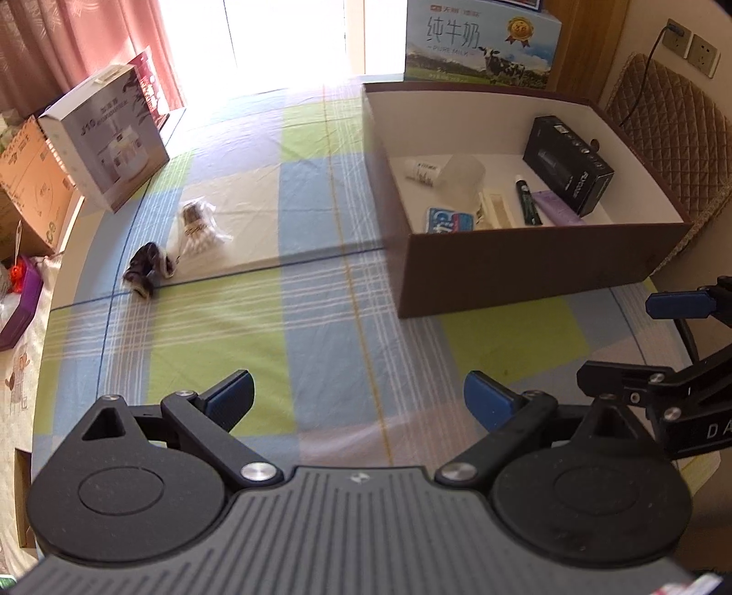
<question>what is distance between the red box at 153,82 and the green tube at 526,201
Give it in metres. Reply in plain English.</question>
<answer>Roughly 0.641 meters in a straight line.</answer>
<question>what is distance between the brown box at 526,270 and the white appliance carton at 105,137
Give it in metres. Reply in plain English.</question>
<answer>Roughly 0.521 meters in a straight line.</answer>
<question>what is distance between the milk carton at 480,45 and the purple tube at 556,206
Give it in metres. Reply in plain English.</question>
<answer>Roughly 0.332 meters in a straight line.</answer>
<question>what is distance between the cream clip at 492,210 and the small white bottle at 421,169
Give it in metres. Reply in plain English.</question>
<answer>Roughly 0.101 meters in a straight line.</answer>
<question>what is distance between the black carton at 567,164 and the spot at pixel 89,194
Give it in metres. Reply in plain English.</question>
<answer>Roughly 0.684 meters in a straight line.</answer>
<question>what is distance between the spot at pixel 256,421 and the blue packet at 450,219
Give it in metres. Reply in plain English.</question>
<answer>Roughly 0.266 meters in a straight line.</answer>
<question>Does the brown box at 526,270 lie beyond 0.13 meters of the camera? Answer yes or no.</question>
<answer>Yes.</answer>
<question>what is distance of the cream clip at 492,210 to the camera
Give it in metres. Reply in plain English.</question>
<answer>The cream clip at 492,210 sits about 0.348 meters away.</answer>
